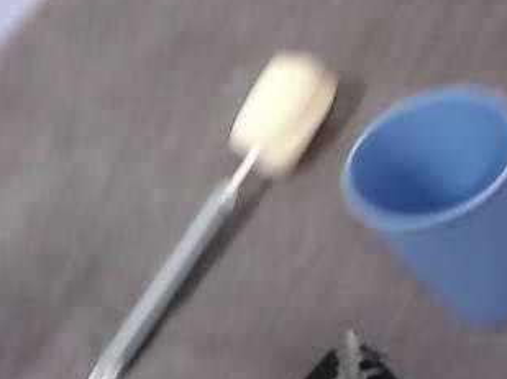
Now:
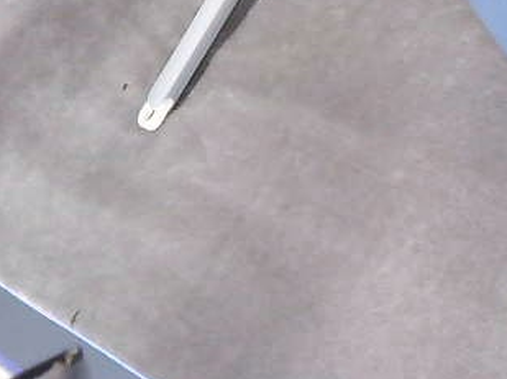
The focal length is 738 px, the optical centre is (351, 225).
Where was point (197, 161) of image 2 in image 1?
out of view
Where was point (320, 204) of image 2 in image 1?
out of view
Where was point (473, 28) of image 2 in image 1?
[409, 282]
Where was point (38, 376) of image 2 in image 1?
on the gripper
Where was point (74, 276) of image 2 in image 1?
out of view
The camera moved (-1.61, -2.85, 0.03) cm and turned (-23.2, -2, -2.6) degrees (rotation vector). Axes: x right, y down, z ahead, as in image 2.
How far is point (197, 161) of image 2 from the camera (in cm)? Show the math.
Same point in image 1: out of view, so can't triangulate
Depth by eye ≈ 45.0 cm
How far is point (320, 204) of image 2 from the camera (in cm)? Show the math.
Same point in image 1: out of view, so can't triangulate
Depth by eye ≈ 40.7 cm
